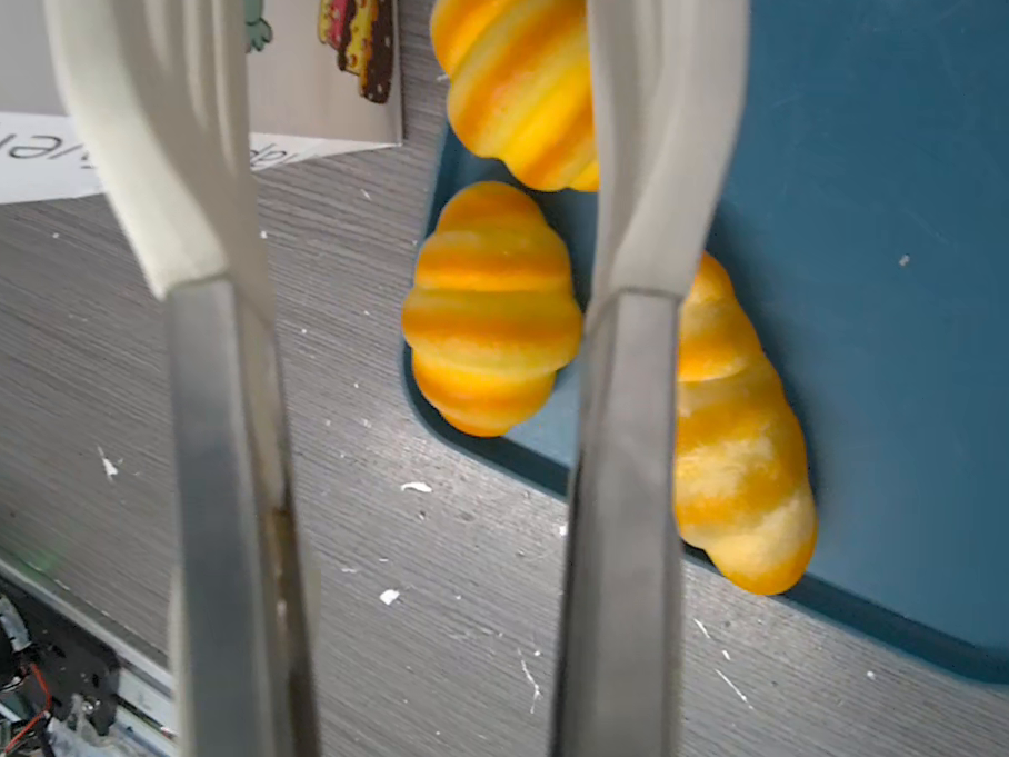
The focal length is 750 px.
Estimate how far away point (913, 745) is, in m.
0.287
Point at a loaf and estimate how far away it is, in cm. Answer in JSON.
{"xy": [508, 17], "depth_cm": 22.9}
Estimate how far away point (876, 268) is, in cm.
24.8
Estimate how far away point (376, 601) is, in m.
0.381
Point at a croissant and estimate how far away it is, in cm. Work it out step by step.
Location: (493, 309)
Edge pixels: (429, 400), (547, 226)
Size in the image = sqrt((547 - 429)**2 + (400 - 226)**2) = 210 px
Physical size ~ 7.5 cm
Depth = focal length * physical size / size in the image = 750 * 7.5 / 210 = 26.8 cm
